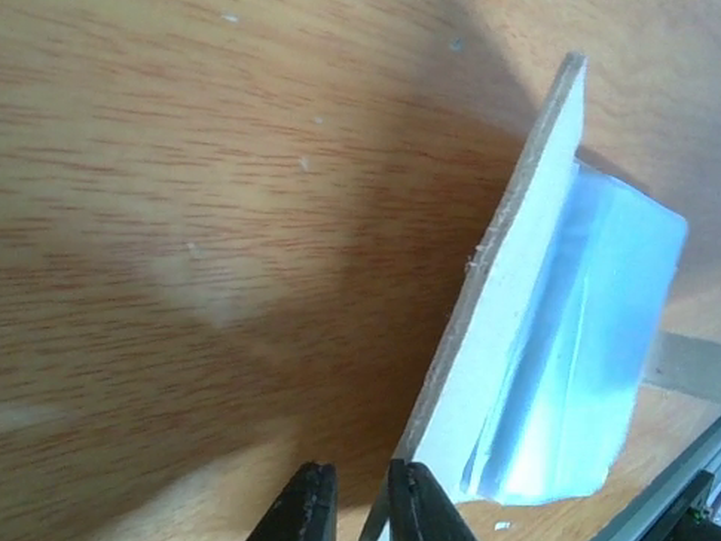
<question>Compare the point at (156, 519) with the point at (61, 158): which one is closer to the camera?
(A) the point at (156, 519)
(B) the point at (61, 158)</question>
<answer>B</answer>
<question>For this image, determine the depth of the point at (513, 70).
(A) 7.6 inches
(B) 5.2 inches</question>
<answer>B</answer>
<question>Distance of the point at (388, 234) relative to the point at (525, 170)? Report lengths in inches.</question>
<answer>1.1 inches</answer>
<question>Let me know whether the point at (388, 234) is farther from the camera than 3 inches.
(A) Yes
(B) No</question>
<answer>A</answer>
